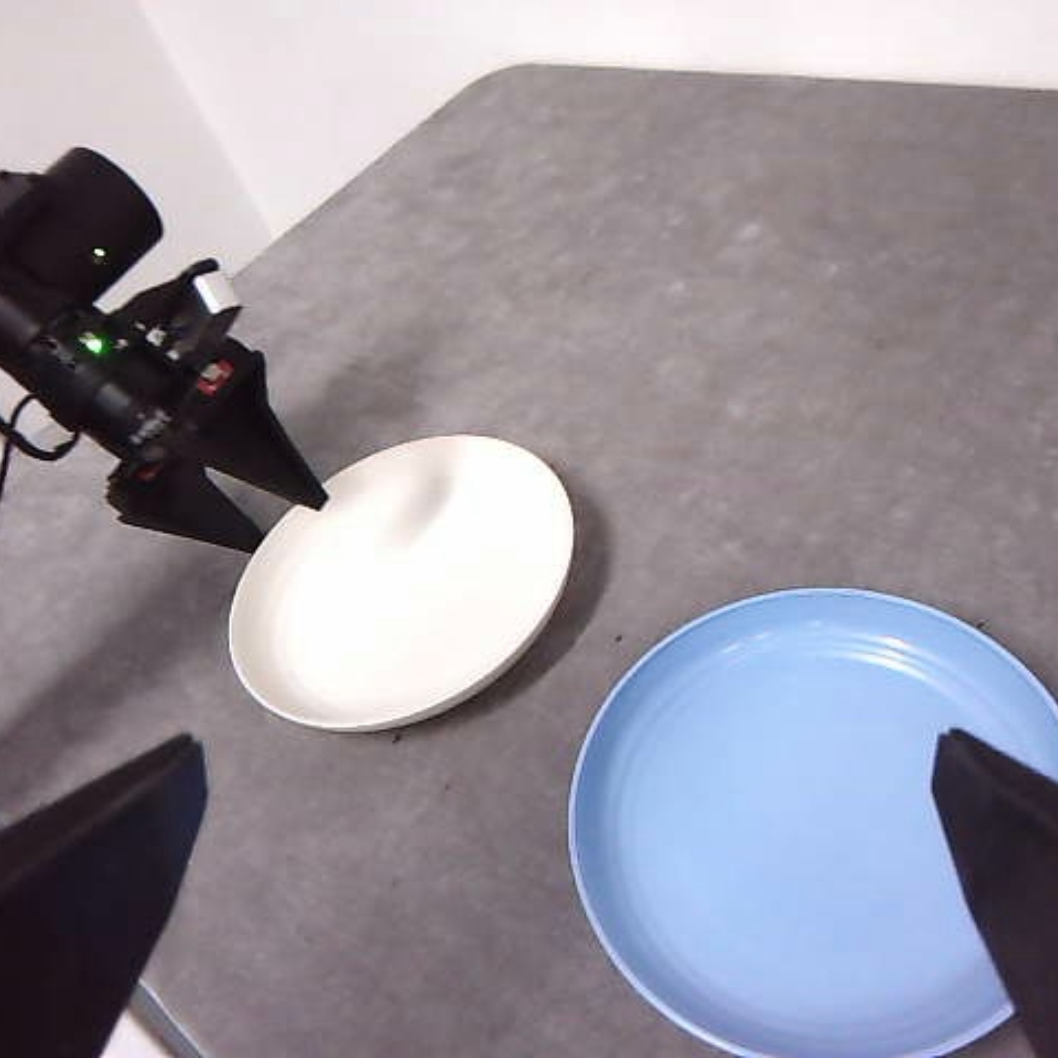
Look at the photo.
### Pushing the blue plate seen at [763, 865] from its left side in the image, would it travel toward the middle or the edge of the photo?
the edge

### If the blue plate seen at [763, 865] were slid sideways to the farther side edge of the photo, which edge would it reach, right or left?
left

